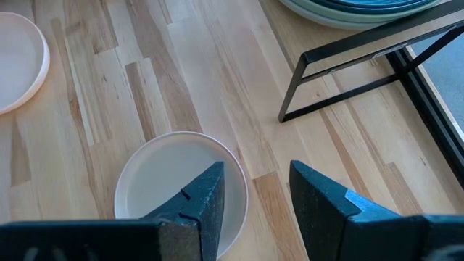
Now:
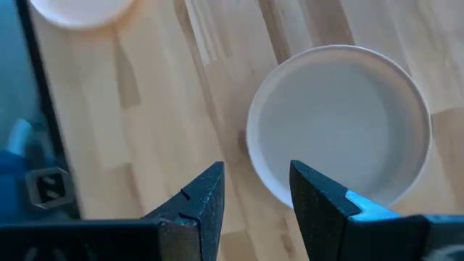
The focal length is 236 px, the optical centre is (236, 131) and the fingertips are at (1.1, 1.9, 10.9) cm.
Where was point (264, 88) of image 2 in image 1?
[133, 163]
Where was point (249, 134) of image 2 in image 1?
[117, 203]
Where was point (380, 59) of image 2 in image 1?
[216, 142]
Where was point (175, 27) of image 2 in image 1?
[67, 117]
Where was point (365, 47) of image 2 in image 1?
[206, 134]
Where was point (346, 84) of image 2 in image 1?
[195, 160]
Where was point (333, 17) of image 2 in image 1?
[187, 111]
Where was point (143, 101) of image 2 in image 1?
[33, 177]
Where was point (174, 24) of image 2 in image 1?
[67, 114]
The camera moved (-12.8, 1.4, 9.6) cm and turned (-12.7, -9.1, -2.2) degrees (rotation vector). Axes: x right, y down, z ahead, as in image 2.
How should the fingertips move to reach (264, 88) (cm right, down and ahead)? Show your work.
In image 1: (133, 163)
Lens distortion: small
With the camera's turn undone = (133, 163) rotated by (12.7, 9.1, 2.2) degrees = (175, 107)
Disparity in x = 175 − 264 = -89 px
Pixels from centre = 175 − 236 = -61 px
Depth = (focal length × move right − pixels from centre × move ahead) ÷ disparity = (236 × (-12.8) − (-61) × 9.6) ÷ (-89) = (-3020.8 − (-585.6)) ÷ (-89) = -2435.2 ÷ (-89) = 27.4 cm
Right of the camera = (x − centre x) × depth ÷ focal length = (264 − 236) × 27.4 ÷ 236 = 3.3 cm
Down from the camera = (y − centre y) × depth ÷ focal length = (88 − 131) × 27.4 ÷ 236 = -5.0 cm
Offset = (right, down, depth) − fingertips = (3.3, -5.0, 27.4) − (1.1, 1.9, 10.9) = (2.2, -6.9, 16.5) cm
If I closed now, would that point be between the fingertips? no
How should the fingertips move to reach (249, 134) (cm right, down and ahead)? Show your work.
In image 1: (117, 203)
Lens distortion: small
With the camera's turn undone = (117, 203) rotated by (12.7, 9.1, 2.2) degrees = (163, 142)
Disparity in x = 163 − 249 = -86 px
Pixels from centre = 163 − 236 = -73 px
Depth = (focal length × move right − pixels from centre × move ahead) ÷ disparity = (236 × (-12.8) − (-73) × 9.6) ÷ (-86) = (-3020.8 − (-700.8)) ÷ (-86) = -2320 ÷ (-86) = 27.0 cm
Right of the camera = (x − centre x) × depth ÷ focal length = (249 − 236) × 27.0 ÷ 236 = 1.5 cm
Down from the camera = (y − centre y) × depth ÷ focal length = (134 − 131) × 27.0 ÷ 236 = 0.3 cm
Offset = (right, down, depth) − fingertips = (1.5, 0.3, 27.0) − (1.1, 1.9, 10.9) = (0.4, -1.6, 16.1) cm
If I closed now, would that point be between the fingertips? no
